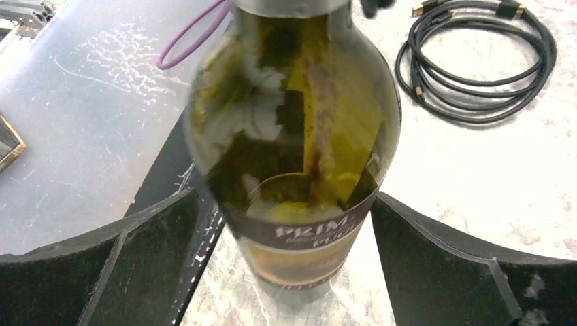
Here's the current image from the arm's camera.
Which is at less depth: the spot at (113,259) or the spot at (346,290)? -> the spot at (113,259)
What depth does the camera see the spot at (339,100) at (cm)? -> about 8.0cm
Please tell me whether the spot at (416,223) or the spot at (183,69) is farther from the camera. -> the spot at (183,69)
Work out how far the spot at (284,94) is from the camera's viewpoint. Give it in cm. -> about 7.8cm
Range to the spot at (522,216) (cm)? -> about 26.2cm
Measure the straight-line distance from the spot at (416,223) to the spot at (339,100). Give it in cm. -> about 5.0cm
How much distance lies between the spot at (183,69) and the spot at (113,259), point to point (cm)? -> about 38.8cm
